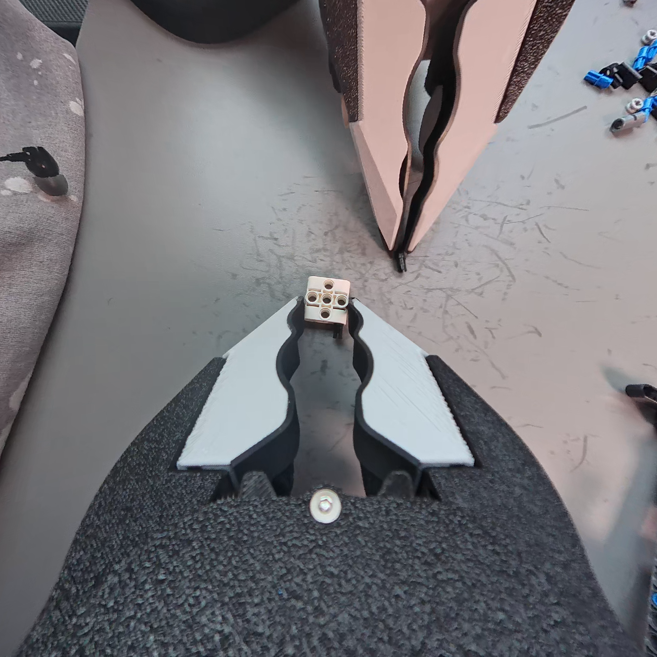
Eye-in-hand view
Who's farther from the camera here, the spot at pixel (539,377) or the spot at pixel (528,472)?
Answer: spot at pixel (539,377)
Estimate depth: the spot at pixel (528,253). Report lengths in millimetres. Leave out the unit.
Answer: 165
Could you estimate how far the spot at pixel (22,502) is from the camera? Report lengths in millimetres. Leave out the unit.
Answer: 135
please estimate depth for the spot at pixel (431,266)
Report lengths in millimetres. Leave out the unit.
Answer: 162
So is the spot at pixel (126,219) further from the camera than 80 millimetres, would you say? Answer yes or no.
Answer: yes
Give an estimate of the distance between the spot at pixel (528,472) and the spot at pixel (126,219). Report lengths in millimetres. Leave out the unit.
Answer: 211
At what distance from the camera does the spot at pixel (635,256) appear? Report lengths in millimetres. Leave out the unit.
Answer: 166
